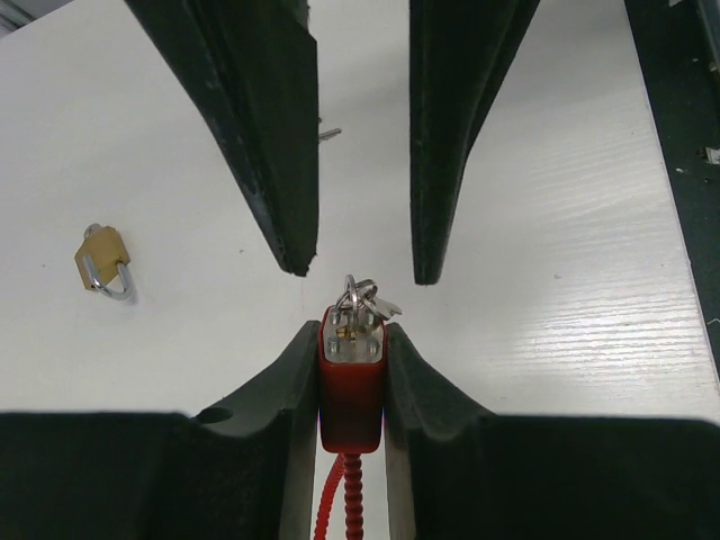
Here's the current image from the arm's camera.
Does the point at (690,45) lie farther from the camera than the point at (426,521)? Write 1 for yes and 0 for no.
1
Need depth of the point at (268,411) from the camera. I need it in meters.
0.076 m
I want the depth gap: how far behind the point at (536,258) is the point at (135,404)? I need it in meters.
0.095 m
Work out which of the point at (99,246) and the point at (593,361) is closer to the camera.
the point at (593,361)
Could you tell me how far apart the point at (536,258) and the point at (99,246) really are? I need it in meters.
0.367 m
